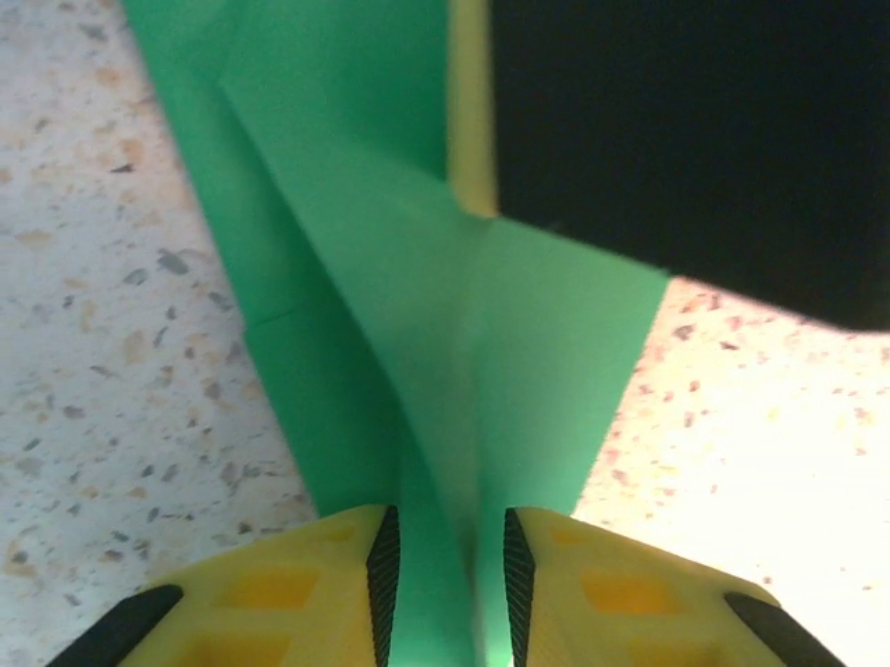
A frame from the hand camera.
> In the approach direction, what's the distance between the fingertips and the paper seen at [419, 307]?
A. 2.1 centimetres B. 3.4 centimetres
A
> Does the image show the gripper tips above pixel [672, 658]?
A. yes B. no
A
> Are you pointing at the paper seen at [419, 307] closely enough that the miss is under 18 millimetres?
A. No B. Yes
A
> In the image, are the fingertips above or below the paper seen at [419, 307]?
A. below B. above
A
